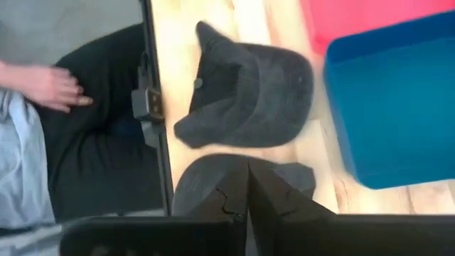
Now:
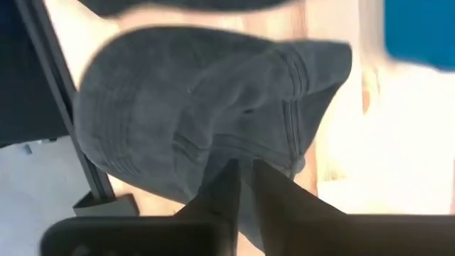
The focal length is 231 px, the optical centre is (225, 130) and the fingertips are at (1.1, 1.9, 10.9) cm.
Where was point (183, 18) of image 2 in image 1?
[229, 150]
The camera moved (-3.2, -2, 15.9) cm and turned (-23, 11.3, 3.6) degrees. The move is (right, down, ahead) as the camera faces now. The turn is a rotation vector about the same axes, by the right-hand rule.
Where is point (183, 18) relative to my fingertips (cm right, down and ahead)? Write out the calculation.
In image 1: (229, 150)
Lens distortion: small
Corrected for the turn = (229, 150) rotated by (23, -11.3, -3.6) degrees = (180, 55)
Disparity in y = 55 - 18 = 37 px
Pixels from centre = 55 - 130 = -75 px
Depth = (focal length * move down - pixels from centre * move ahead) / disparity = (231 * (-2) - (-75) * 15.9) / 37 = (-462 - (-1192.5)) / 37 = 730.5 / 37 = 19.7 cm
Right of the camera = (x - centre x) * depth / focal length = (183 - 225) * 19.7 / 231 = -3.6 cm
Down from the camera = (y - centre y) * depth / focal length = (18 - 130) * 19.7 / 231 = -9.6 cm
Offset = (right, down, depth) - fingertips = (-3.6, -9.6, 19.7) - (1.1, 1.9, 10.9) = (-4.7, -11.5, 8.8) cm
Would the fingertips close on that exact spot? no
